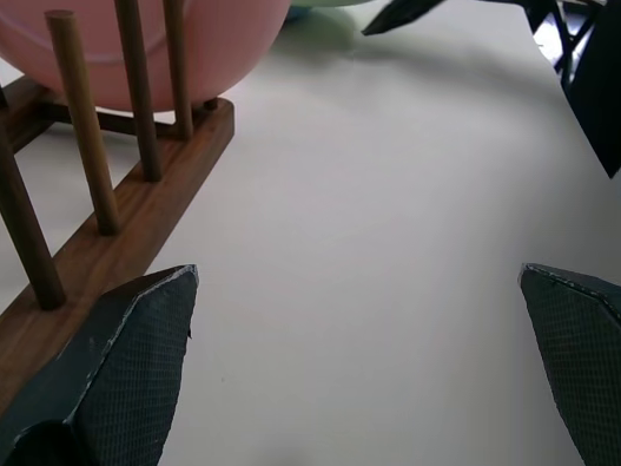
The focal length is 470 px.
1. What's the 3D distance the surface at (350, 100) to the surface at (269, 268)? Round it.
7 inches
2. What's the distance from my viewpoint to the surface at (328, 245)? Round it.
8 inches
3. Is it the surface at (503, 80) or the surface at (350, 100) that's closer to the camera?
the surface at (350, 100)
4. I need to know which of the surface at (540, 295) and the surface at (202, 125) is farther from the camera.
the surface at (202, 125)
